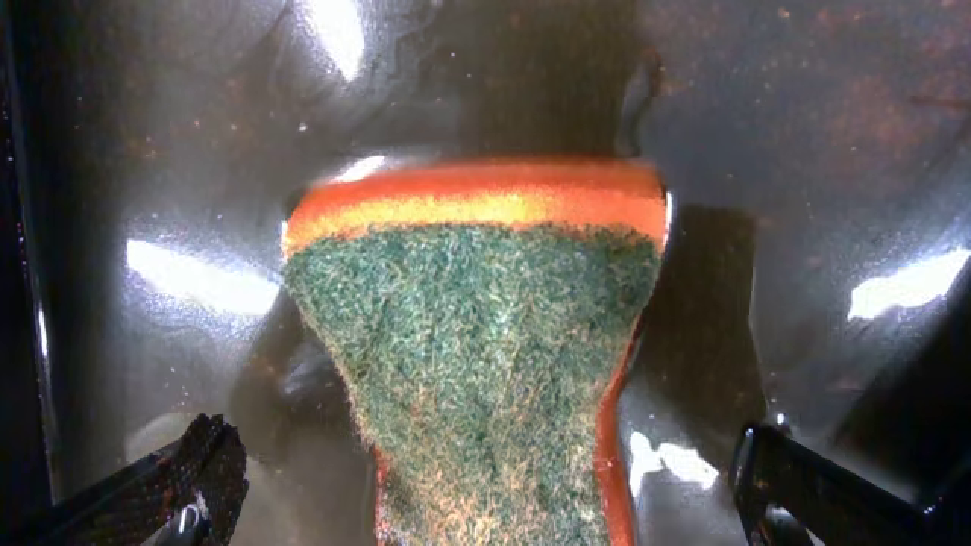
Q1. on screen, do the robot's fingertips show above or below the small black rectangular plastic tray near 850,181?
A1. below

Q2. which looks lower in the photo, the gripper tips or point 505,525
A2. point 505,525

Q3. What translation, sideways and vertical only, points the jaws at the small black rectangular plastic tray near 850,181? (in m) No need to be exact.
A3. right: 0.06, then up: 0.05

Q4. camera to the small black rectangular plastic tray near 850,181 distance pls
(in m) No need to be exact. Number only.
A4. 0.08

